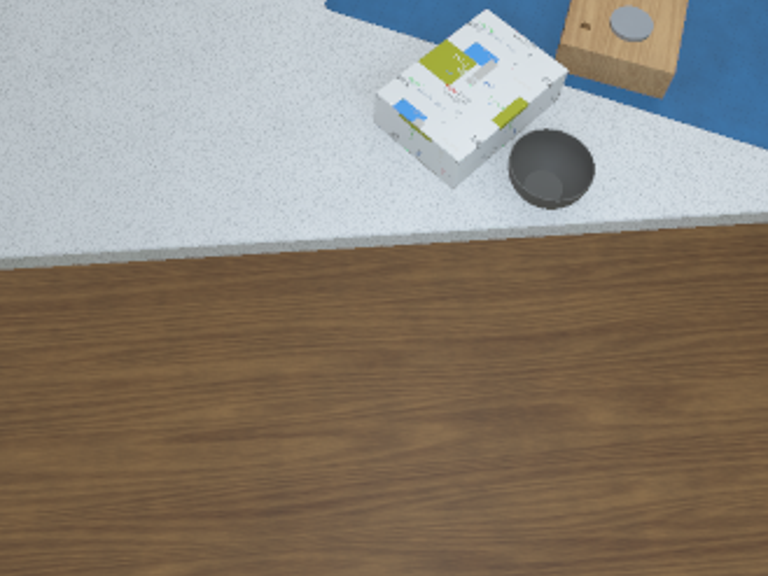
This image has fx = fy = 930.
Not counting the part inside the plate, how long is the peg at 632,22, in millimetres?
7 millimetres
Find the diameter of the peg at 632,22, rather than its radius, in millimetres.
53 millimetres
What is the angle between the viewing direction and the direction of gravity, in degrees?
26°
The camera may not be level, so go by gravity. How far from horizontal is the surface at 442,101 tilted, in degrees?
0°
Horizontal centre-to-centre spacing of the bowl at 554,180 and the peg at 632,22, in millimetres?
241 millimetres
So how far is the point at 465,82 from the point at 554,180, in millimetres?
154 millimetres
